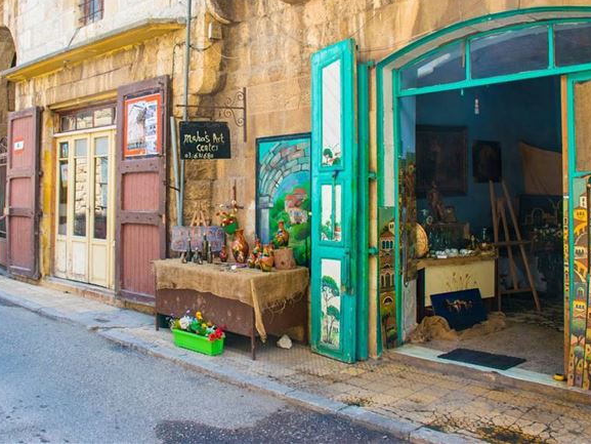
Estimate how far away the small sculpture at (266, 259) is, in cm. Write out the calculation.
Edge pixels: (265, 244), (266, 271)
Real size ≈ 27.4 cm
Size in the image = √((266 - 265)² + (271 - 244)²) = 27 px
Focal length ≈ 610 px
Depth = focal length × real size / size in the image = 610 × 27.4 / 27 = 619.0 cm
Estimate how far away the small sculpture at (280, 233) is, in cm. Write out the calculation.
Edge pixels: (281, 220), (281, 248)
Real size ≈ 28.8 cm
Size in the image = 248 - 220 = 28 px
Depth = focal length × real size / size in the image = 610 × 28.8 / 28 = 627.4 cm
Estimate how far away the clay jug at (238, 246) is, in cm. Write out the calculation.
Edge pixels: (237, 229), (242, 264)
Real size ≈ 37.2 cm
Size in the image = √((242 - 237)² + (264 - 229)²) = 35 px
Depth = focal length × real size / size in the image = 610 × 37.2 / 35 = 648.3 cm
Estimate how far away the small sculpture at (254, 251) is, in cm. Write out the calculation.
Edge pixels: (257, 238), (252, 268)
Real size ≈ 31.4 cm
Size in the image = √((257 - 252)² + (268 - 238)²) = 30 px
Depth = focal length × real size / size in the image = 610 × 31.4 / 30 = 638.5 cm
